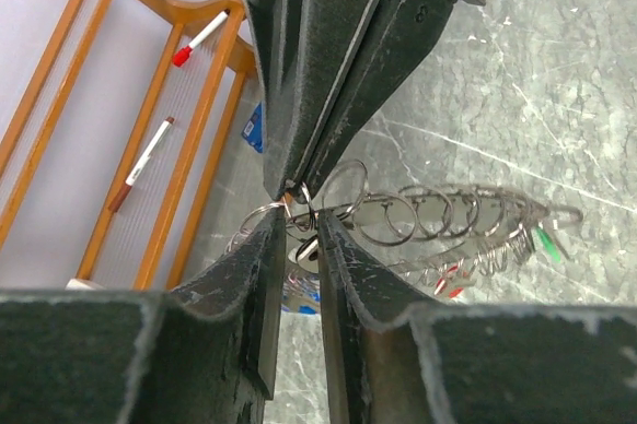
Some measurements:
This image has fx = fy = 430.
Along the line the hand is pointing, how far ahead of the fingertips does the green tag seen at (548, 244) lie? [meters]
0.111 m more.
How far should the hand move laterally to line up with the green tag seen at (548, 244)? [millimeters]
Should be 214 mm right.
